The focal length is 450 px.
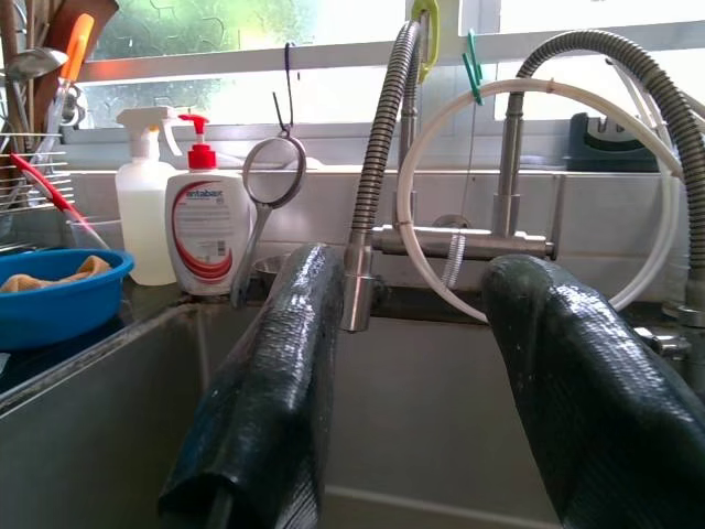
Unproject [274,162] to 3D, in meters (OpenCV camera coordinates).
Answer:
(-0.087, -0.103, 0.476)

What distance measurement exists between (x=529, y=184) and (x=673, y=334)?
17.8 cm

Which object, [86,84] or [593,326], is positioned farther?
[86,84]

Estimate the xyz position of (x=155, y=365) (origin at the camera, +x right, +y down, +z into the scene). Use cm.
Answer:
(-19.2, 10.4, 41.9)

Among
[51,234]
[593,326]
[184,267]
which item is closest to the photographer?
[593,326]

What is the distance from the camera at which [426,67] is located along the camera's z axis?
40.1 cm

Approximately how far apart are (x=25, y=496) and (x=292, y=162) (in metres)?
0.352

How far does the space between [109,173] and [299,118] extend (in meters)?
0.238

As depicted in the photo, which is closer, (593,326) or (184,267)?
(593,326)

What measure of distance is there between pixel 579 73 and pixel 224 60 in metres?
0.377

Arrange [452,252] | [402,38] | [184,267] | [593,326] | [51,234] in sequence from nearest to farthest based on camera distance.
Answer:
[593,326] < [402,38] < [452,252] < [184,267] < [51,234]

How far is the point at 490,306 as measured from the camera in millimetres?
95

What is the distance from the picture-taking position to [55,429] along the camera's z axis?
1.027ft

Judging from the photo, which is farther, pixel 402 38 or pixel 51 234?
pixel 51 234

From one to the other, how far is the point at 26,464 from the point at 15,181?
31.6cm

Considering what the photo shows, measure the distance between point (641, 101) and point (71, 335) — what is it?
0.540m

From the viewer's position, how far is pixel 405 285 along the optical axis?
0.456 meters

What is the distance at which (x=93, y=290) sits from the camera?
0.357 m

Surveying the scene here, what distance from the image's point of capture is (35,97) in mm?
474

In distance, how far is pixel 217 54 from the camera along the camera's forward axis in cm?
50.0

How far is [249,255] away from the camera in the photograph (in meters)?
0.470

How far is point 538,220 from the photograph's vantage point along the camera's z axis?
40.3cm

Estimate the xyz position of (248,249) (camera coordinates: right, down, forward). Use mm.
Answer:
(-114, -8, 470)
